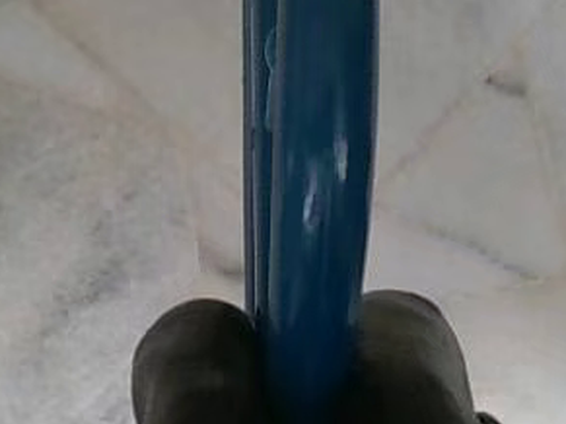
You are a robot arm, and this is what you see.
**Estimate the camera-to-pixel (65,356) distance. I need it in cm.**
approx. 62.9 cm

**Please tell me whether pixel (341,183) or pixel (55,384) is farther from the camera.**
pixel (55,384)

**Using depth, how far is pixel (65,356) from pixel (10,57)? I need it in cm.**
approx. 25.0 cm

